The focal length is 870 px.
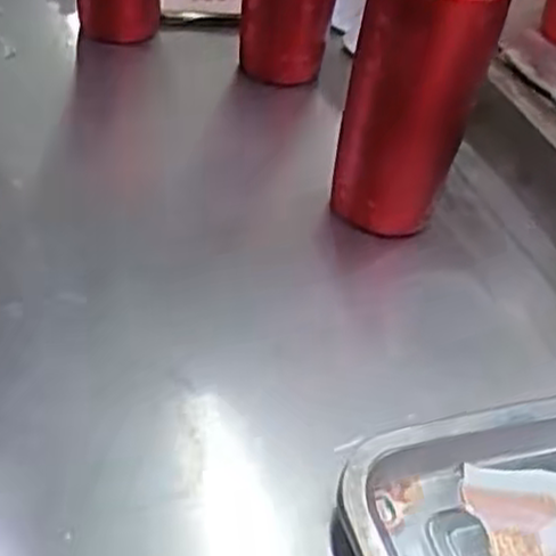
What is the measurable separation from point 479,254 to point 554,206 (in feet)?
0.339

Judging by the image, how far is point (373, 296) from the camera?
1.862ft

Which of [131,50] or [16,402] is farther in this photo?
[131,50]

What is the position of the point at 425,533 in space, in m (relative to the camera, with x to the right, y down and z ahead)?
(0.069, 0.121, 0.420)

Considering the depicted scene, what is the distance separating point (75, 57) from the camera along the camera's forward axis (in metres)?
0.785

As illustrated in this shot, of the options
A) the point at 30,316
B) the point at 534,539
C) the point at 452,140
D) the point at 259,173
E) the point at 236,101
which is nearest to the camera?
the point at 534,539

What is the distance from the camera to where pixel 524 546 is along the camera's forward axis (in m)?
0.423

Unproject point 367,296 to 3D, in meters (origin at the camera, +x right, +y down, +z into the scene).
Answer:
(0.058, 0.012, 0.567)

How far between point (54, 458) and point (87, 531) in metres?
0.045

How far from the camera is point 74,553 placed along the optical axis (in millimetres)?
391

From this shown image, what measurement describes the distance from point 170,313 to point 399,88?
0.199 metres

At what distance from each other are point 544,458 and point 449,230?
22.1cm

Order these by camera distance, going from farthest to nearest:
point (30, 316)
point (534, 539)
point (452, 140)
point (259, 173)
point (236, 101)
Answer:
point (236, 101), point (259, 173), point (452, 140), point (30, 316), point (534, 539)

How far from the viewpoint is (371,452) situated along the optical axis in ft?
1.408

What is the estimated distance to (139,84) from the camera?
822 mm

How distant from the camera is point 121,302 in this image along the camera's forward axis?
1.715ft

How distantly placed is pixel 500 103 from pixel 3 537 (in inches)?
22.76

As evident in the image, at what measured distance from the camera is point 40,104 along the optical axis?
0.808 metres

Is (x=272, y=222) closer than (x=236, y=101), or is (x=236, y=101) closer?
(x=272, y=222)

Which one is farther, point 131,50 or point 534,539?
point 131,50

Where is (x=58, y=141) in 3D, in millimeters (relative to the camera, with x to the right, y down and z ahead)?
(-221, -137, 856)

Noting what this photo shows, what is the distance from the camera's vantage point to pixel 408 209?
1.962 feet

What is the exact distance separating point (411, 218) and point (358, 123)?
0.077 metres
